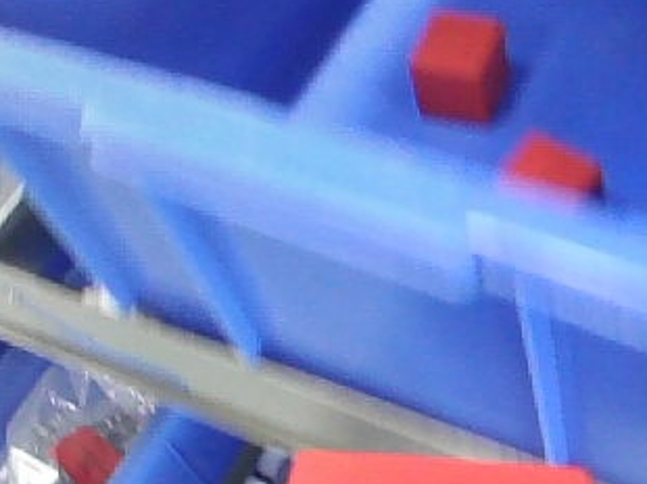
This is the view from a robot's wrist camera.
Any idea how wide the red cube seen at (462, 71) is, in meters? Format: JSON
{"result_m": 0.047}
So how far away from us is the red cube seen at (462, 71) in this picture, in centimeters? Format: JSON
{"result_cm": 46.5}
